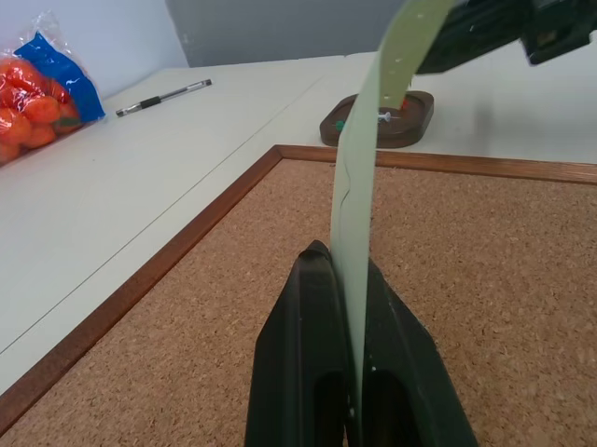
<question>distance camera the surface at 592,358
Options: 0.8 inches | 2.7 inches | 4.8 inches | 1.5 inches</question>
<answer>4.8 inches</answer>
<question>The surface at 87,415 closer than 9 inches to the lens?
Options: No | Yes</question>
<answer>Yes</answer>
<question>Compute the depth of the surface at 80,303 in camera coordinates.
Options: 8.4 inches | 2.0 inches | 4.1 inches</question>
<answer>8.4 inches</answer>
